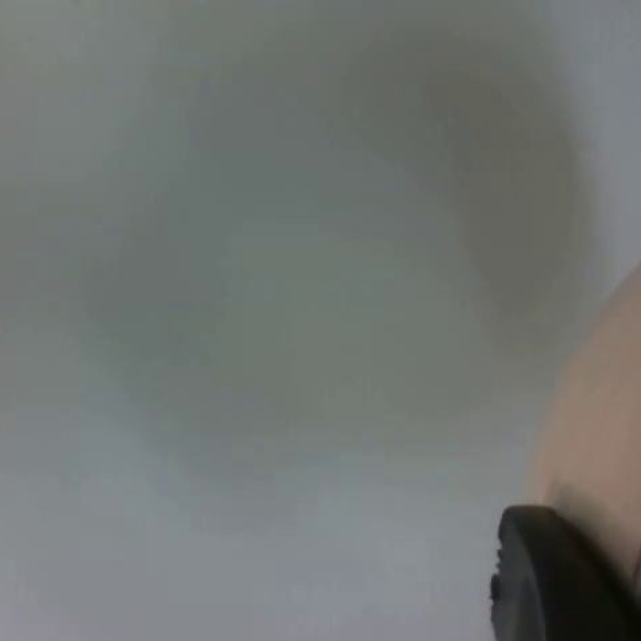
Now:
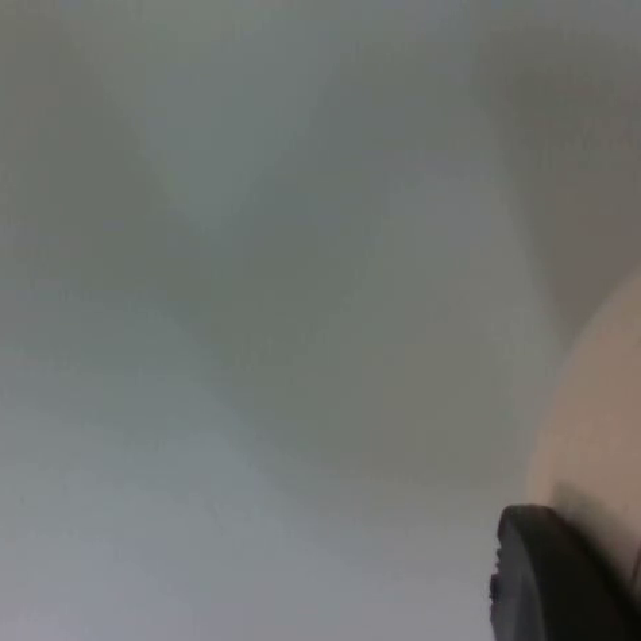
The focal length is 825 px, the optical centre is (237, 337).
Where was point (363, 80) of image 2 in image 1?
[256, 25]
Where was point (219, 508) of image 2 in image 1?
[93, 456]
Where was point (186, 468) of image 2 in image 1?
[60, 415]
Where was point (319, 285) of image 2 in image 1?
[205, 229]
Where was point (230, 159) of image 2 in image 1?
[119, 93]
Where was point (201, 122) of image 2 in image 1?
[90, 50]
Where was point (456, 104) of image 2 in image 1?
[343, 59]
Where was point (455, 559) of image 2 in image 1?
[324, 506]
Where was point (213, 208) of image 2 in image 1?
[100, 142]
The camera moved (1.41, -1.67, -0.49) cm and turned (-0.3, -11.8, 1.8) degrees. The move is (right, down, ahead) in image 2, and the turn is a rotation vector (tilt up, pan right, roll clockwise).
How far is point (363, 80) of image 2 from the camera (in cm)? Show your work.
In image 1: (256, 25)
Lens distortion: small
Corrected for the turn = (256, 25) rotated by (0.3, 11.8, -1.8) degrees = (419, 9)
Shift in y = 9 − 80 = -71 px
Pixels from centre = 9 − 337 = -328 px
Depth = (focal length × move down − pixels from centre × move ahead) / shift = (825 × (-1.67) − (-328) × (-0.49)) / (-71) = (-1377.75 − 160.72) / (-71) = -1538.47 / (-71) = 21.7 cm
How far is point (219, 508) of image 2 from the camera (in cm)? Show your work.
In image 1: (93, 456)
Lens distortion: small
Corrected for the turn = (93, 456) rotated by (0.3, 11.8, -1.8) degrees = (268, 452)
Shift in y = 452 − 508 = -56 px
Pixels from centre = 452 − 337 = 115 px
Depth = (focal length × move down − pixels from centre × move ahead) / shift = (825 × (-1.67) − 115 × (-0.49)) / (-56) = (-1377.75 − (-56.35)) / (-56) = -1321.4 / (-56) = 23.6 cm
